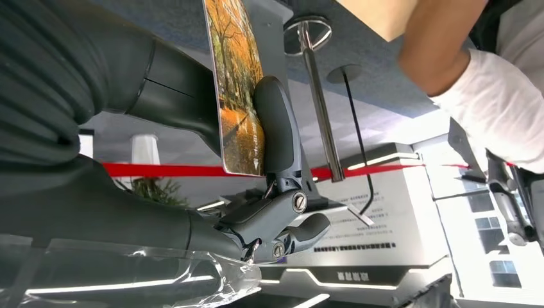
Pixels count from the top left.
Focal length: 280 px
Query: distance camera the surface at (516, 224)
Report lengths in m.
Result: 1.56 m
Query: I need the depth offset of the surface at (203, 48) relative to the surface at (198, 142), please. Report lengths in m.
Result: -1.85 m
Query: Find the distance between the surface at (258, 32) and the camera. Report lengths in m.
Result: 1.34 m
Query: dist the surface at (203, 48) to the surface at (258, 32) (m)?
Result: 0.47 m
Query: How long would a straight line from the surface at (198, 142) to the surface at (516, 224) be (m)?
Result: 3.08 m
